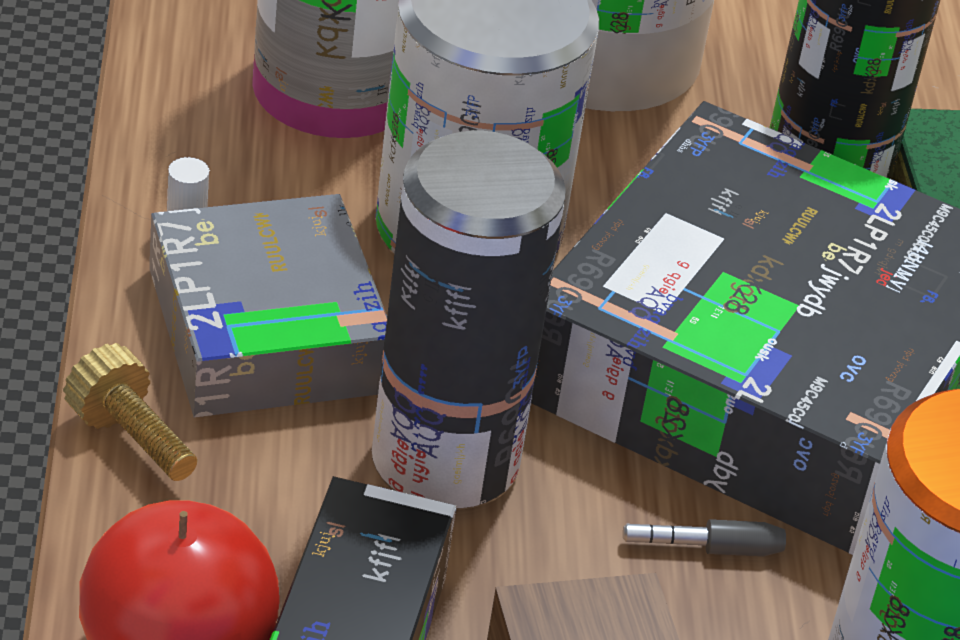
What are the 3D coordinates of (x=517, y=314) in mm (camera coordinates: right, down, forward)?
(12, -2, 884)

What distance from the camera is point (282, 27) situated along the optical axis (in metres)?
1.07

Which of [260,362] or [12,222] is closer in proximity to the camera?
[260,362]

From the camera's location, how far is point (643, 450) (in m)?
0.97

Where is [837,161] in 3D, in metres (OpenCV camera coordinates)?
(0.138, -0.061, 1.040)

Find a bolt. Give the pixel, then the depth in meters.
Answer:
(118, 399), 0.942 meters

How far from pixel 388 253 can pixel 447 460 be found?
0.14 m

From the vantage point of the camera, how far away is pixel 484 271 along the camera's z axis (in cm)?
86.6

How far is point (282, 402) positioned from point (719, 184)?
0.616ft

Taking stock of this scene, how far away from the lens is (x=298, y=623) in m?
0.85

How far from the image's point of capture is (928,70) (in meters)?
1.17

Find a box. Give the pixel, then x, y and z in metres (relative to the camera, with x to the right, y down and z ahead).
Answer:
(756, 320), at (0.099, 0.000, 0.966)

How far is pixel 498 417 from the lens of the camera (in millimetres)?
915

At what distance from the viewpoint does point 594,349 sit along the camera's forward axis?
957 millimetres

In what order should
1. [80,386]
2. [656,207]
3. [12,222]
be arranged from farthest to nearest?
[12,222] > [656,207] > [80,386]

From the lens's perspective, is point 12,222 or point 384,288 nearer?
point 384,288

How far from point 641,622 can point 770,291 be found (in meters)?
0.17

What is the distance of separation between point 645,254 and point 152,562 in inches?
9.55

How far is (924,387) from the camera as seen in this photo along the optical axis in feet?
3.11
